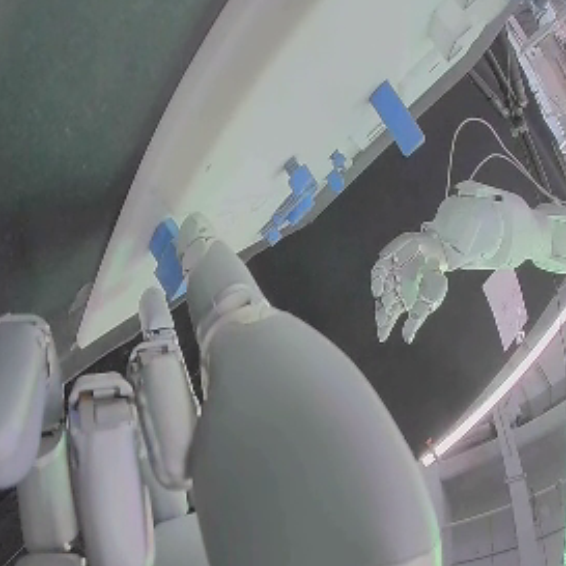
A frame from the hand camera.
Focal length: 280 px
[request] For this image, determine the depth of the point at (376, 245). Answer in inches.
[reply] 45.1
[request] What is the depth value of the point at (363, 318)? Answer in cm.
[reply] 115.9
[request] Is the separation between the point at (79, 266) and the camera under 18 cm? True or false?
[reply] true
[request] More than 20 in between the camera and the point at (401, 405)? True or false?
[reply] true
